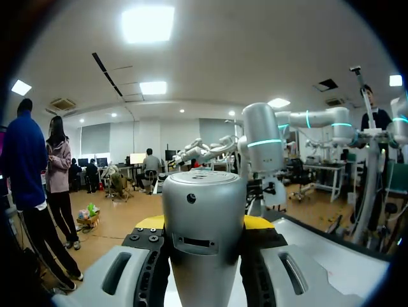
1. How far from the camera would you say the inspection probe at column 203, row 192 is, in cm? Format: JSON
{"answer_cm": 6.5}
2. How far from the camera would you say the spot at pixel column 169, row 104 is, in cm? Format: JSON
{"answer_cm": 357.4}
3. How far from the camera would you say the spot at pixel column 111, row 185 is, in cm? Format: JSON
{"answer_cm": 292.0}
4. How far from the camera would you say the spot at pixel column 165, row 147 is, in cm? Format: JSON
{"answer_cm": 450.5}
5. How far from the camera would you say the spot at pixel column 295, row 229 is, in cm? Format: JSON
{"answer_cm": 43.5}
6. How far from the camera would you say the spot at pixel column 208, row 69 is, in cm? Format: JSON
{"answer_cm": 217.0}
